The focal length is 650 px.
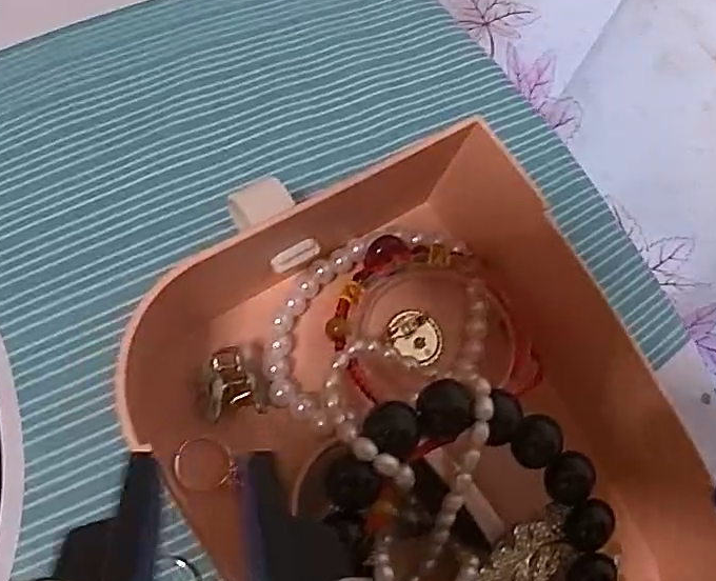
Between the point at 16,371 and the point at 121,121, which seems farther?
the point at 121,121

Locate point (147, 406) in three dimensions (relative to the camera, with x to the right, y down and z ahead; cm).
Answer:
(-4.8, 2.7, 14.3)

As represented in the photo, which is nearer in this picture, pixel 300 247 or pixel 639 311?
pixel 300 247

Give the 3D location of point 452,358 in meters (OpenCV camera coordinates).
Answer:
(0.031, 0.021, 0.206)

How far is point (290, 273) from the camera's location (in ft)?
0.643

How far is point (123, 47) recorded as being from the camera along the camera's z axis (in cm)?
22.7

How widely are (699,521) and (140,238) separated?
20.2cm

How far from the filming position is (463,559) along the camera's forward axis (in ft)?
0.530

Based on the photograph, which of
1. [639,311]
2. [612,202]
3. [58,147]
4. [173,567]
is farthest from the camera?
[612,202]

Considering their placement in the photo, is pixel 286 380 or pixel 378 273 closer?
pixel 286 380

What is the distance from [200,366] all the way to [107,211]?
0.209 ft

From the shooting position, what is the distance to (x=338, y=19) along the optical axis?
0.858 feet

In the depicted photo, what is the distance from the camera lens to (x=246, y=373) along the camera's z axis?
0.173 metres

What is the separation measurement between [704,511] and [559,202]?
130mm

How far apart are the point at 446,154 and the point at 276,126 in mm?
68

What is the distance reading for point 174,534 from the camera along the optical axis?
16.5 cm

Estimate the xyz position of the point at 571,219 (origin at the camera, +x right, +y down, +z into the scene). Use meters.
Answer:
(0.086, -0.028, 0.247)

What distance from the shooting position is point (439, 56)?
0.267 meters

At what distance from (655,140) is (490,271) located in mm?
189

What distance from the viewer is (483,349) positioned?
209 millimetres

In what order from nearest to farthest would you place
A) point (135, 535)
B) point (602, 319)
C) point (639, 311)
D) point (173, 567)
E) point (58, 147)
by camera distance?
point (135, 535), point (173, 567), point (602, 319), point (58, 147), point (639, 311)

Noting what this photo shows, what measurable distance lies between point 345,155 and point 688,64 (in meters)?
0.199

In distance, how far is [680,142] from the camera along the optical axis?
12.63 inches
